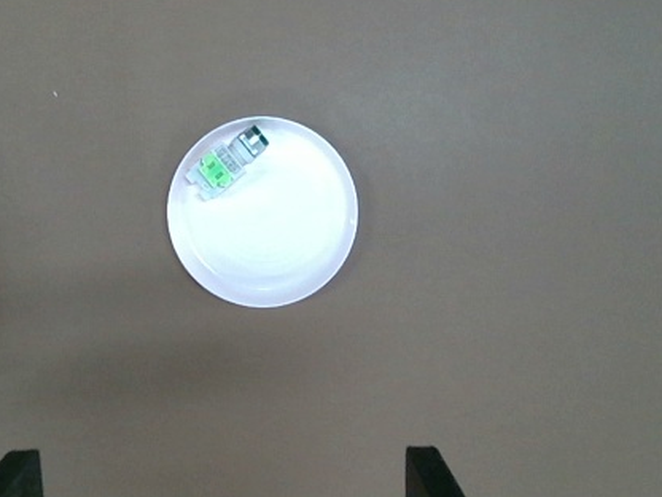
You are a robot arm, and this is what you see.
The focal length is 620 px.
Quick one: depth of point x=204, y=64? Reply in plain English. About 59.0 cm from the camera.
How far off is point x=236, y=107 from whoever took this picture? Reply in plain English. Around 59.6 cm.
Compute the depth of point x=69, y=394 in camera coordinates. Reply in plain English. 61.7 cm from the camera.
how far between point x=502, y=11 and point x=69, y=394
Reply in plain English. Estimated: 57.7 cm.
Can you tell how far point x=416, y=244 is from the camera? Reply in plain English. Somewhere near 62.3 cm.
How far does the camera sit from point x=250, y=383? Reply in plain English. About 62.8 cm from the camera.
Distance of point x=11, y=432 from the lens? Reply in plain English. About 61.7 cm.
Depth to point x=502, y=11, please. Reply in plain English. Approximately 60.4 cm.
